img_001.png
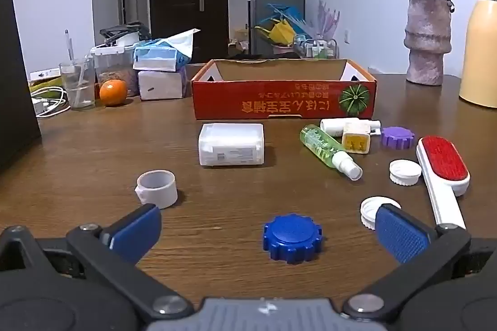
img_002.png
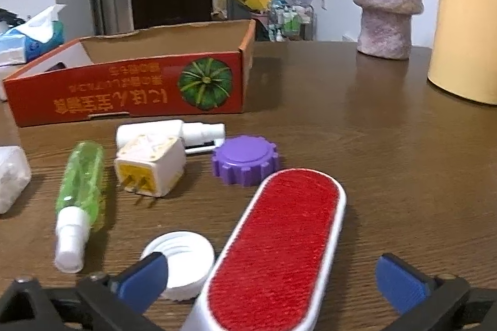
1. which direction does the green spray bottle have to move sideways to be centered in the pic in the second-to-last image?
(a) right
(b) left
(b)
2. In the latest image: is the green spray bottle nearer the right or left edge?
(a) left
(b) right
(a)
